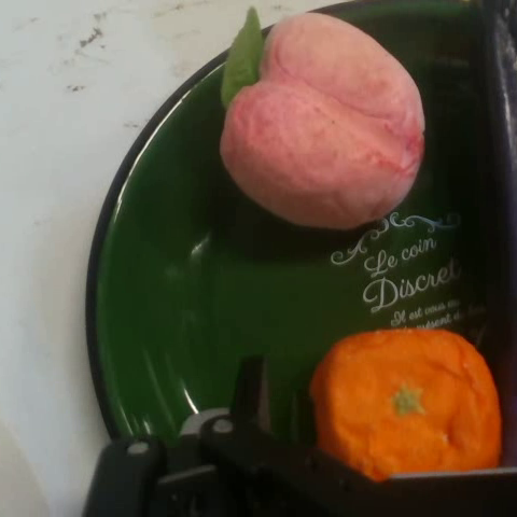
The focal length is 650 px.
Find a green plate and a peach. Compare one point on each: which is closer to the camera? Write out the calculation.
Green plate: pixel (203, 282), depth ≈ 25.0 cm
Peach: pixel (322, 140), depth ≈ 20.7 cm
Compare the depths: 20.7 < 25.0
Closer to the camera: peach
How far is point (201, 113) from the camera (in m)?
0.249
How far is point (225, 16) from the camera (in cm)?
29.3
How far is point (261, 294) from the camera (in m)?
0.249
